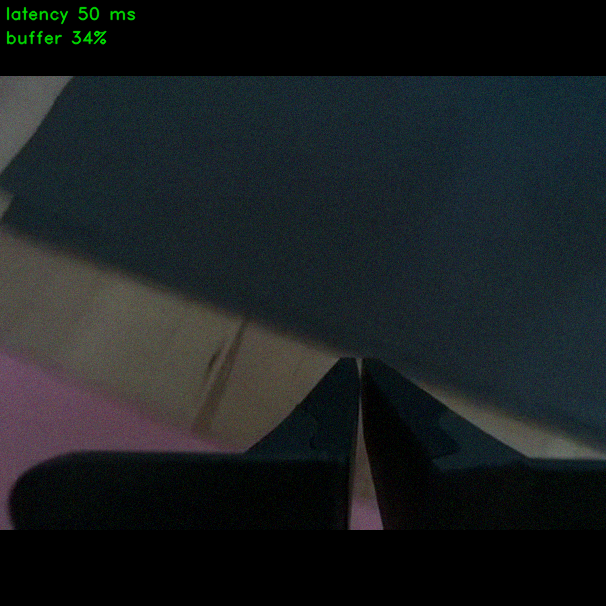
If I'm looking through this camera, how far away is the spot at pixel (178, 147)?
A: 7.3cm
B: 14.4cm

B

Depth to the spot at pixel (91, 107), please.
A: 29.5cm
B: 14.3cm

B

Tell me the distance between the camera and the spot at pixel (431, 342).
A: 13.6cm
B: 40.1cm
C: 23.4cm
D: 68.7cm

A

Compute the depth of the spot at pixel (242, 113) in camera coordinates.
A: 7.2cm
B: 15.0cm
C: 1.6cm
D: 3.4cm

B

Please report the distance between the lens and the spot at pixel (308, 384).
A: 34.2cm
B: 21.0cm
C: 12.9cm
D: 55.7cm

C

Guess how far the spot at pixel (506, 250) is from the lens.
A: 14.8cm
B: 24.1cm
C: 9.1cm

A

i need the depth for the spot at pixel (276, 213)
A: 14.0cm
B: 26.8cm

A

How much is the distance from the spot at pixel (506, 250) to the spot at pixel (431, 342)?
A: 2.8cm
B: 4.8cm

B

